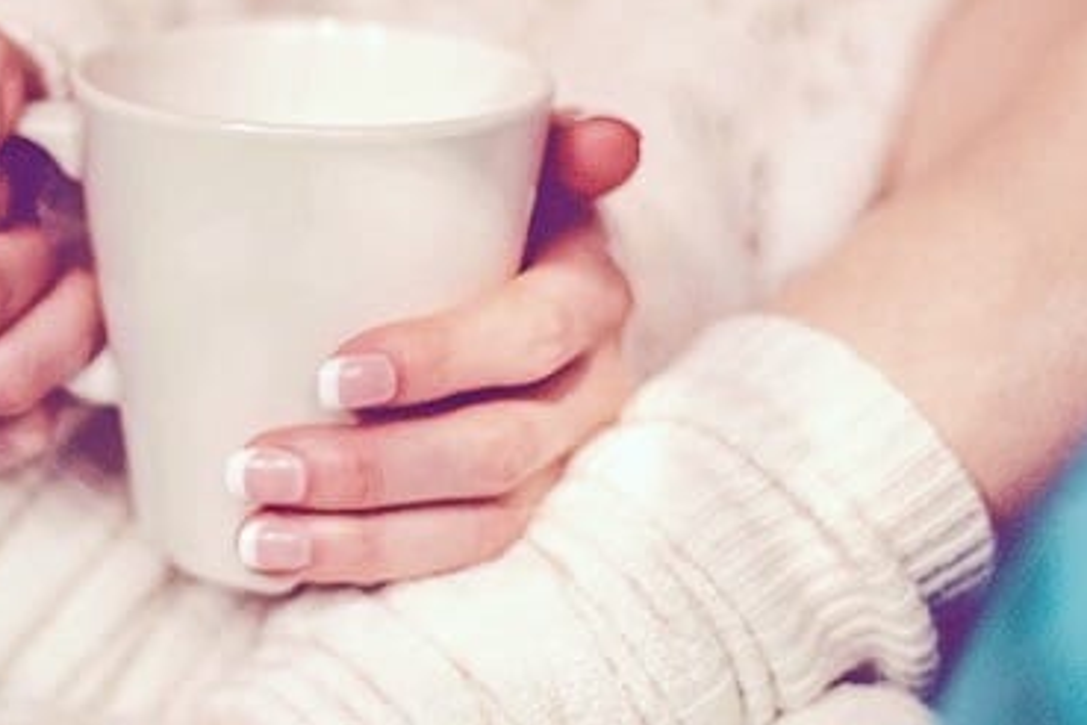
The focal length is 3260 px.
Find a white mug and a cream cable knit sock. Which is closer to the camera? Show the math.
White mug: pixel (278, 228), depth ≈ 57.8 cm
Cream cable knit sock: pixel (4, 596), depth ≈ 67.0 cm
Depths: 57.8 < 67.0
Answer: white mug
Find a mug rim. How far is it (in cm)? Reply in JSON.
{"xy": [298, 128], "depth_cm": 56.3}
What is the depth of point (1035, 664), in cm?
47.8
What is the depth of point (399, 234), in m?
0.58
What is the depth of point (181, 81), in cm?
63.5
